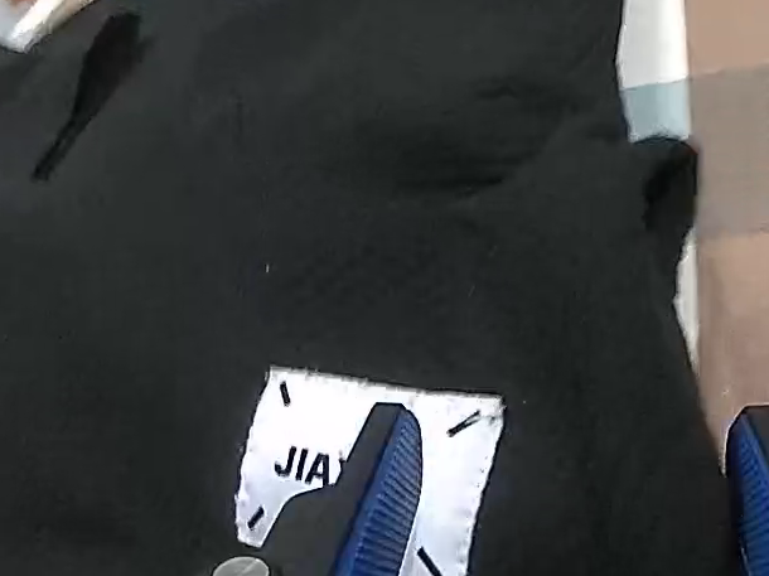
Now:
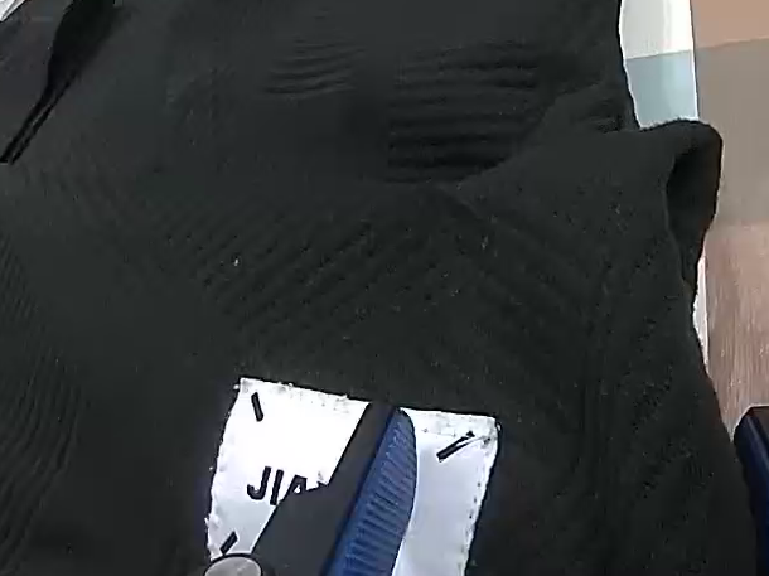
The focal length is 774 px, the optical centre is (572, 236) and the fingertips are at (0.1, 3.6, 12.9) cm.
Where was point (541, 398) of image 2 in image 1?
[542, 385]
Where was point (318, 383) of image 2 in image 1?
[341, 372]
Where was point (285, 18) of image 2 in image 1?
[308, 49]
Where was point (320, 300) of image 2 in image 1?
[342, 302]
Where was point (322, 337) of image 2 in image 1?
[344, 334]
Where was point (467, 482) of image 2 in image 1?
[474, 455]
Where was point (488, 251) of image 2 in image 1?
[495, 258]
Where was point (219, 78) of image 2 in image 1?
[243, 105]
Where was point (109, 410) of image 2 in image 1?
[143, 407]
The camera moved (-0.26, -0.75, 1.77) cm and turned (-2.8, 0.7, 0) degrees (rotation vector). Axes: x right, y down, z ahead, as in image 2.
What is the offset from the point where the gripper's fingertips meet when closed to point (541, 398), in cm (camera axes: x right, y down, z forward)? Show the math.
Match in image 1: (542, 385)
Lens distortion: small
Without the rotation = (542, 385) rotated by (2.8, -0.7, 0) degrees = (533, 346)
Disparity in y = 346 − 398 = -52 px
Pixels from centre = 346 − 236 = 110 px
Depth = (focal length × move down − pixels from centre × move ahead) ÷ disparity = (774 × (-0.75) − 110 × 1.77) ÷ (-52) = (-580.5 − 194.7) ÷ (-52) = -775.2 ÷ (-52) = 14.9 cm
Right of the camera = (x − centre x) × depth ÷ focal length = (541 − 572) × 14.9 ÷ 774 = -0.6 cm
Down from the camera = (y − centre y) × depth ÷ focal length = (398 − 236) × 14.9 ÷ 774 = 3.1 cm
From the fingertips = (right, down, depth) − fingertips = (-0.6, 3.1, 14.9) − (0.1, 3.6, 12.9) = (-0.7, -0.5, 2.0) cm
If I closed now, would that point be between the fingertips? no
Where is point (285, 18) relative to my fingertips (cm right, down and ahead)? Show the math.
Match in image 1: (308, 49)
Lens distortion: too large to triangulate
Depth ≈ 28.7 cm
Right of the camera ≈ -11.5 cm
Down from the camera ≈ -8.8 cm
From the fingertips = (right, down, depth) − fingertips = (-11.5, -8.8, 28.7) − (0.1, 3.6, 12.9) = (-11.6, -12.4, 15.8) cm
If I closed now, would that point be between the fingertips? no
